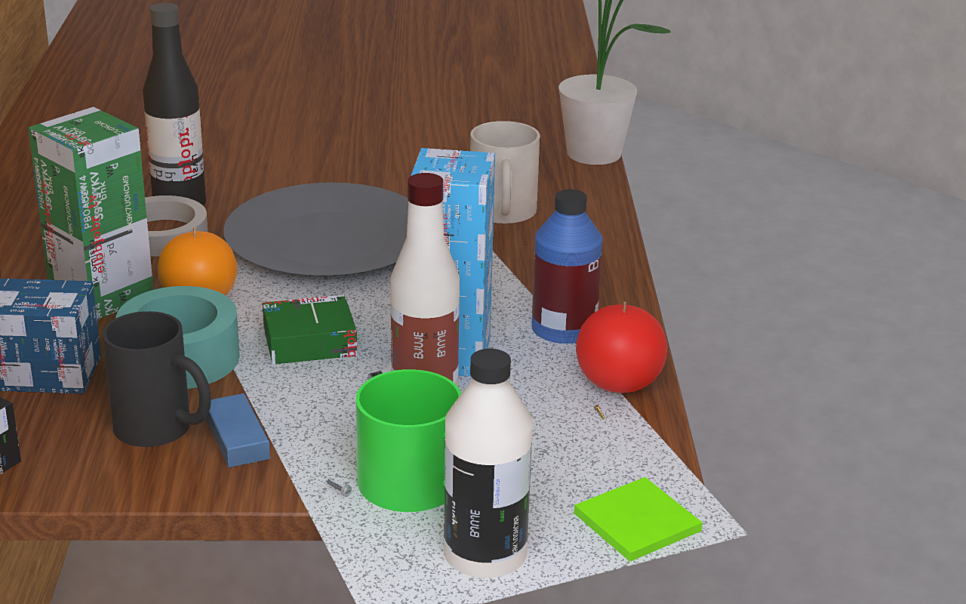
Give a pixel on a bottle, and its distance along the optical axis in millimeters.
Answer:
[172, 112], 1720 millimeters

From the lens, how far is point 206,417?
1.413 m

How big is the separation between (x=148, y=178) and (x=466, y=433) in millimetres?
820

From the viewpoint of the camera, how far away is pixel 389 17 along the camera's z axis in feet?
7.781

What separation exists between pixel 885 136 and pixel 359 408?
314.3 centimetres

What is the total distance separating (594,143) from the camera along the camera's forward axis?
1.901m

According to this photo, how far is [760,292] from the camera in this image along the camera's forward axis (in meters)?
3.618

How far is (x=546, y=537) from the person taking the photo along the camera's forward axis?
4.191 feet

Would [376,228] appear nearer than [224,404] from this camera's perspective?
No

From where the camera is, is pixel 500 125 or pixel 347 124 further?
pixel 347 124

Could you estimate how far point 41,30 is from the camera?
254.1 centimetres

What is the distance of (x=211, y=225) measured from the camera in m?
1.755

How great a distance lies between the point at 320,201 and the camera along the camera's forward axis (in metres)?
1.790

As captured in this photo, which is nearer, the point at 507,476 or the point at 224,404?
the point at 507,476

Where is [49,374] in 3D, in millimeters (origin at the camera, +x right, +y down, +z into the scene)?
(-396, 66, 1440)

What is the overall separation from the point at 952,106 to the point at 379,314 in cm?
278.4

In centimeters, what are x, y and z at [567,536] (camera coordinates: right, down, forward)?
(6.8, 19.0, 128.0)

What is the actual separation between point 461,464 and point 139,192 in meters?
0.536
